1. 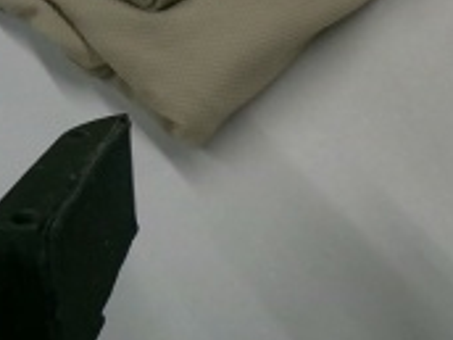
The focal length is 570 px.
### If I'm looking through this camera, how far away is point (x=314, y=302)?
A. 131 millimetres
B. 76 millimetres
A

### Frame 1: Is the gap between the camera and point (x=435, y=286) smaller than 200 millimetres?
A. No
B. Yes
B

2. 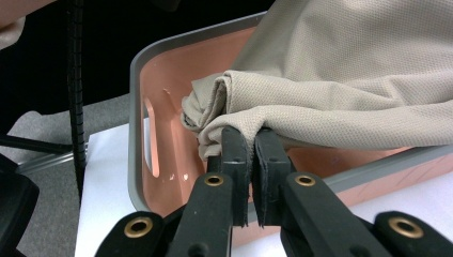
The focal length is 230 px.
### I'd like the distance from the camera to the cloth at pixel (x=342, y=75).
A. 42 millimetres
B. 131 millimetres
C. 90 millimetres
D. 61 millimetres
B

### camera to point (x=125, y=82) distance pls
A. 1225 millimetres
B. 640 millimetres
A

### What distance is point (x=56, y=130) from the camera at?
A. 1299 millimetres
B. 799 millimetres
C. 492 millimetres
A

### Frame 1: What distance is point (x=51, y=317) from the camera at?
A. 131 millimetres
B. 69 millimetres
B

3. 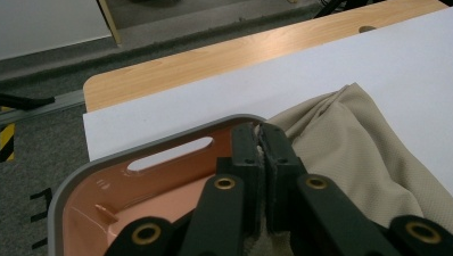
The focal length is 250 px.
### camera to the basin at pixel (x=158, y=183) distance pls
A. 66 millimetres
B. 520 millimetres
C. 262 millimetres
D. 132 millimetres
C

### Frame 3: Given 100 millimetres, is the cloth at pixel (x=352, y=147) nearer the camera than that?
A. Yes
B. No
B

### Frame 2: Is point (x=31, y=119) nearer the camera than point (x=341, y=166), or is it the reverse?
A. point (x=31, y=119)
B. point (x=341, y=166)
B

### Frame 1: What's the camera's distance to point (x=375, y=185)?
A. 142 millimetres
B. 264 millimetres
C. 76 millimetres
A

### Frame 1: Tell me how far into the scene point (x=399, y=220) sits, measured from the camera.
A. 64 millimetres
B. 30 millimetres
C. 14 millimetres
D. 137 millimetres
D

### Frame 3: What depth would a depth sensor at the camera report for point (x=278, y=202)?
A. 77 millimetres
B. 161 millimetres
A

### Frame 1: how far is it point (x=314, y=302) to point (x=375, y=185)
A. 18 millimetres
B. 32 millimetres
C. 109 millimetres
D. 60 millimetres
B

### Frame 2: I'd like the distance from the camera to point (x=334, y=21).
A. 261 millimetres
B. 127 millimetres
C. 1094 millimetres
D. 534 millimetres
B

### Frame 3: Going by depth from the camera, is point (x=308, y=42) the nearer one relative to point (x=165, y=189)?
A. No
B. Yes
A

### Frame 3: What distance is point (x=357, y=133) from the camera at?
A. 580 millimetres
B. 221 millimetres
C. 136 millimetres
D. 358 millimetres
C

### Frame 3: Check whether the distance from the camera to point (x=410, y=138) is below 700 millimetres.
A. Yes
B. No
A

